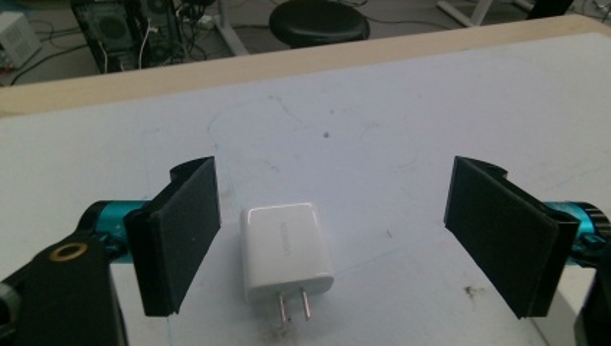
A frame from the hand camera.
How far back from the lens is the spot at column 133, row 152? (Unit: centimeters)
23.7cm
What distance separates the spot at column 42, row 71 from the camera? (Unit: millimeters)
1340mm
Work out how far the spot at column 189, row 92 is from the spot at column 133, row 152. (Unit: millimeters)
82mm
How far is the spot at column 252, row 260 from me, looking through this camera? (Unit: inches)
6.4in
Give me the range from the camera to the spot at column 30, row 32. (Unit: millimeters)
1390mm
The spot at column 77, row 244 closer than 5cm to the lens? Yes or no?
no
